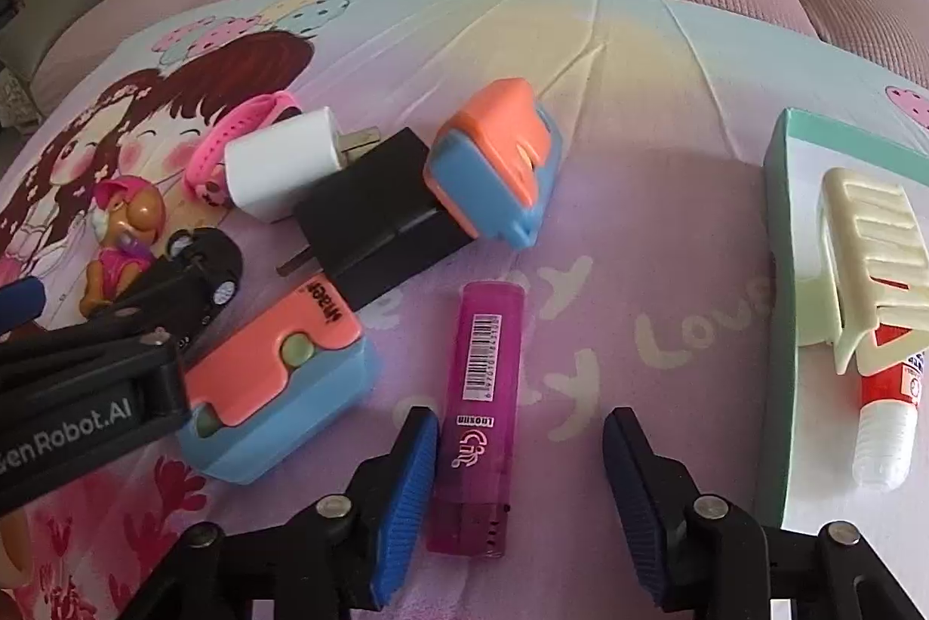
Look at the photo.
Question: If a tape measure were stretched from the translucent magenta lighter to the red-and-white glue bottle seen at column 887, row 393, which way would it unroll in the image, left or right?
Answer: right

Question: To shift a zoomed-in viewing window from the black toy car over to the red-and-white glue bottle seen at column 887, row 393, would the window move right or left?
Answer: right

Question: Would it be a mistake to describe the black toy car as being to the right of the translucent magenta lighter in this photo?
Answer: yes

